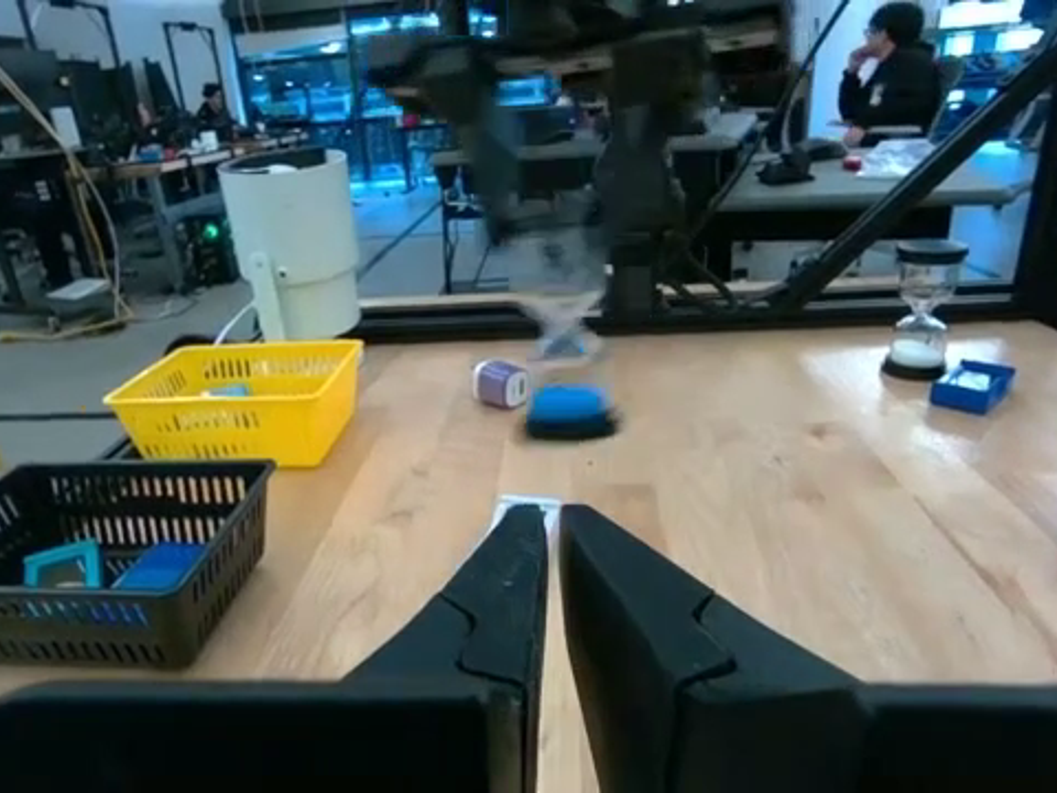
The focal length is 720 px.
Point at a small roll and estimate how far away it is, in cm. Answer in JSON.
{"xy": [500, 377], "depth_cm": 54.0}
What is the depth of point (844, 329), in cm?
65.1
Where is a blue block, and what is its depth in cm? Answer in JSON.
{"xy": [970, 388], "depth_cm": 47.6}
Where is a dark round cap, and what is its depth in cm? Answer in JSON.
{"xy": [921, 252], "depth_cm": 50.8}
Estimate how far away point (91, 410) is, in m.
2.793
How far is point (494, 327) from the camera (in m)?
0.701
